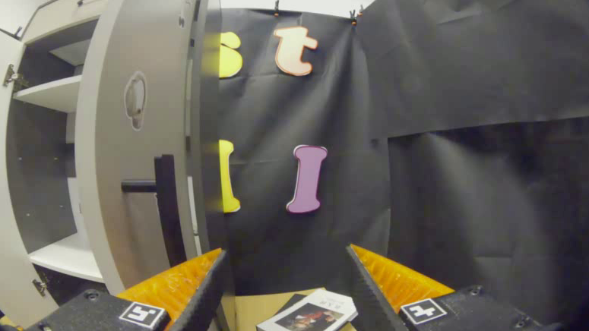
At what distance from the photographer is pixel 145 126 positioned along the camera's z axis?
17.9 cm

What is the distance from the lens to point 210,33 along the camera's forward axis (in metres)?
0.390

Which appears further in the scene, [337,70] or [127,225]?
[337,70]

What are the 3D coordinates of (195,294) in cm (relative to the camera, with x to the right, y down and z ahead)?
(-4.5, 7.0, 9.2)

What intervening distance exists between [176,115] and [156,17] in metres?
0.151

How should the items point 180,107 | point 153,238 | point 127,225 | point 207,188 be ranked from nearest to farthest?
point 127,225
point 153,238
point 180,107
point 207,188

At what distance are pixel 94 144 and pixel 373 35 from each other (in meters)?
1.024

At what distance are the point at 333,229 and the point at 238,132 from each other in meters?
0.569

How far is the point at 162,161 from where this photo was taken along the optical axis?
0.135m

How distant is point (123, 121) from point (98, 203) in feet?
0.227

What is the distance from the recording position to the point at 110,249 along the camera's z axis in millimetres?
105

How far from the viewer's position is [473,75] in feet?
1.437

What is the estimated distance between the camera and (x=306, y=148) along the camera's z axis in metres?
0.910

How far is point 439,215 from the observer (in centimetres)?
60.6

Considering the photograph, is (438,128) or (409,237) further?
(409,237)

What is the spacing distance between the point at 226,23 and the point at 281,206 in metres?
0.889

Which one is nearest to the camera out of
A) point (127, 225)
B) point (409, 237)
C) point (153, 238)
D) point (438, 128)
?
point (127, 225)

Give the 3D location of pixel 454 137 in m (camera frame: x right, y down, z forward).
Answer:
(0.433, -0.081, 0.550)

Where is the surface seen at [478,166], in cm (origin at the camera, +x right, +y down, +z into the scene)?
(47.8, 1.0, 49.8)

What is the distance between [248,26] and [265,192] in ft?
2.600

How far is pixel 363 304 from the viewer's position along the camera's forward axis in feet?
0.330

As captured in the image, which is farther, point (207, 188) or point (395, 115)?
point (395, 115)

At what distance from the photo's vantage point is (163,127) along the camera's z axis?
0.748 feet
